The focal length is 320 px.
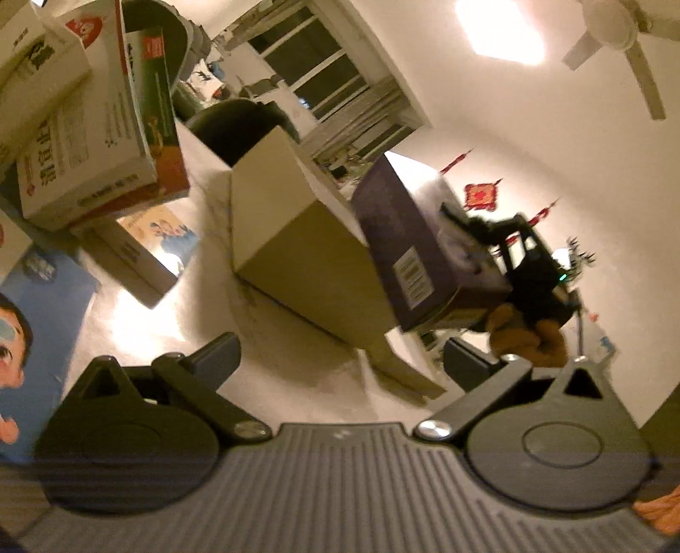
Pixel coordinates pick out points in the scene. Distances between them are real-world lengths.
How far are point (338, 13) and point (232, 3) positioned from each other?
73.29 inches

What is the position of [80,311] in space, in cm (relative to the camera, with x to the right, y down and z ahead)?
(-12.6, 2.2, 11.1)

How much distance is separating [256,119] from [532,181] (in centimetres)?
261.6

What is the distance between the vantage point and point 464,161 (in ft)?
10.037

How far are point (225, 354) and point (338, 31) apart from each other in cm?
454.3

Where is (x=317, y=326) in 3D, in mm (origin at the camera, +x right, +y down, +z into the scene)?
(-30, 71, 362)

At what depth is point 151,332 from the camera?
0.503ft

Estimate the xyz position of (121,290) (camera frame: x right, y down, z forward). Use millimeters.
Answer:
(-128, 14, 150)

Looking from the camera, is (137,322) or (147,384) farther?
(137,322)

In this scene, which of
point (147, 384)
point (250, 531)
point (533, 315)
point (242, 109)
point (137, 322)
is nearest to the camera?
point (250, 531)

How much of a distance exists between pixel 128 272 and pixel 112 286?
0.020m

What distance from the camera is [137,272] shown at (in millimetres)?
171

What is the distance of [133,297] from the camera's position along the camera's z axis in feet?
0.513

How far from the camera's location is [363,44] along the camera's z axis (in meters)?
3.561

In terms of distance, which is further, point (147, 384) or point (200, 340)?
point (200, 340)

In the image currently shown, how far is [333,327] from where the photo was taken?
36.5 centimetres

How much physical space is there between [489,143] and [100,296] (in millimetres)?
3570

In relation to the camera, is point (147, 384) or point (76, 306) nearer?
point (147, 384)

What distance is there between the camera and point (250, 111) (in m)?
0.689

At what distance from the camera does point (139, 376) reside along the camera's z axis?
0.077 m

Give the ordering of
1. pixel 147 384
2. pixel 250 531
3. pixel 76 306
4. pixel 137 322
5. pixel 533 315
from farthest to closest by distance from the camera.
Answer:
pixel 533 315 → pixel 137 322 → pixel 76 306 → pixel 147 384 → pixel 250 531

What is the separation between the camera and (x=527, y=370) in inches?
3.18
